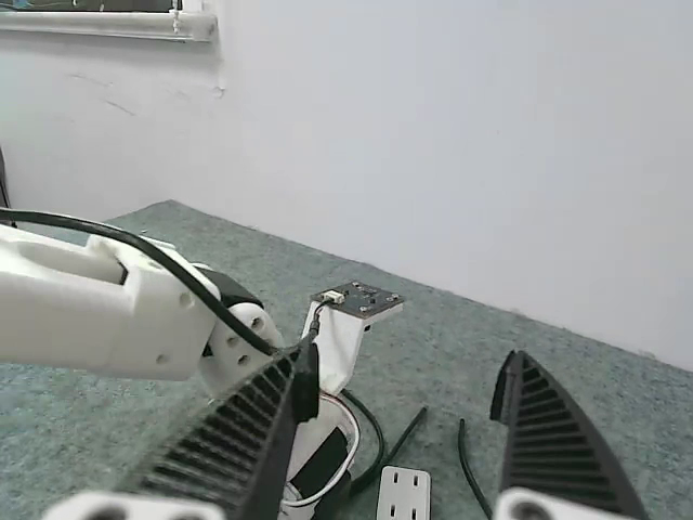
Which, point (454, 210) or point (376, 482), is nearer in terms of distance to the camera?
point (376, 482)

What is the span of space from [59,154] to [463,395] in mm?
911

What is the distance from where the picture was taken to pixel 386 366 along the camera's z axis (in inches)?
16.87

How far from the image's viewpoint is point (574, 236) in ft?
1.53

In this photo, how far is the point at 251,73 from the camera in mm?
611

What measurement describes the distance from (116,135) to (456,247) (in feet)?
2.02

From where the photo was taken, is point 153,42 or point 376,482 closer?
point 376,482

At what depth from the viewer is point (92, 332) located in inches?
5.82

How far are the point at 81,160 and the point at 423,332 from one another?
75.7 centimetres

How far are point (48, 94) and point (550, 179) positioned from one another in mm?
891

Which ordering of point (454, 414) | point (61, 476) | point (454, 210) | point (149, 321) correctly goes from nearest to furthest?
point (149, 321) → point (61, 476) → point (454, 414) → point (454, 210)

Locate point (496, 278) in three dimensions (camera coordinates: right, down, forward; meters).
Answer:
(0.150, 0.019, 0.524)

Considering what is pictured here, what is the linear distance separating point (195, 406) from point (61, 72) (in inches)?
29.52

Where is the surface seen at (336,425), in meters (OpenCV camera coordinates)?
(-0.010, 0.079, 0.234)

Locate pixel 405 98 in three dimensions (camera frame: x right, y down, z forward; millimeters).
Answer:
(51, -170, 510)

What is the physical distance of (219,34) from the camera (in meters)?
0.62

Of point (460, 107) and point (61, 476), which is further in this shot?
point (460, 107)

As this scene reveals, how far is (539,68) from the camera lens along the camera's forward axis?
0.43 m

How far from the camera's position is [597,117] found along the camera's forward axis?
421mm

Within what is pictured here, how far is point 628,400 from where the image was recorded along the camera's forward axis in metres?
0.40

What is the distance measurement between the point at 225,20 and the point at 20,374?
456mm

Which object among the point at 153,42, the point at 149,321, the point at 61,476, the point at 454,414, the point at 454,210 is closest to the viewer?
the point at 149,321

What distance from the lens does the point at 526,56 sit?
43.5 centimetres
